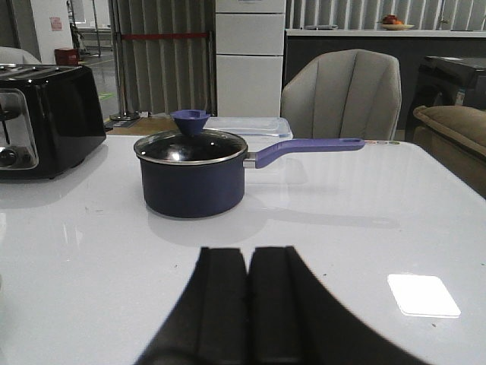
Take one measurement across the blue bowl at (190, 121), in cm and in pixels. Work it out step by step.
Actual span ≈ 4.2 cm
Edges: (190, 109), (190, 136)
Apparent span = 136 − 109 = 27 px
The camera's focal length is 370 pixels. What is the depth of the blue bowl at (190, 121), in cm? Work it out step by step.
Distance from the camera = focal length × actual span / apparent span = 370 × 4.2 / 27 = 57.6 cm
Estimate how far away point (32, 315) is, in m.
0.37
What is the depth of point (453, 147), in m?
1.43
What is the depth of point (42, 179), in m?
0.68
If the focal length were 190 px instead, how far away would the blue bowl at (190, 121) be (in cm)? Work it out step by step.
Distance from the camera = focal length × actual span / apparent span = 190 × 4.2 / 27 = 29.6 cm
